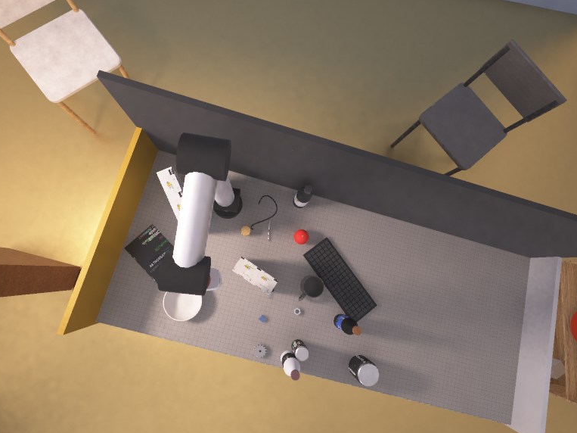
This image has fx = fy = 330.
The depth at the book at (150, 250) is 1.34 m.
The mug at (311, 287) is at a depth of 1.40 m.
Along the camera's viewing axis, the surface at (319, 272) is 1.40 m out.
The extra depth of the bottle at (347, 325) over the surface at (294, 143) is 0.25 m.
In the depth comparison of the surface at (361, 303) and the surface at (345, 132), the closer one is the surface at (361, 303).
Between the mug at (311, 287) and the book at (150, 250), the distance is 0.68 m.
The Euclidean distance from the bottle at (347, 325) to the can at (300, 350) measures 0.20 m.
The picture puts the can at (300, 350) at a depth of 1.22 m.
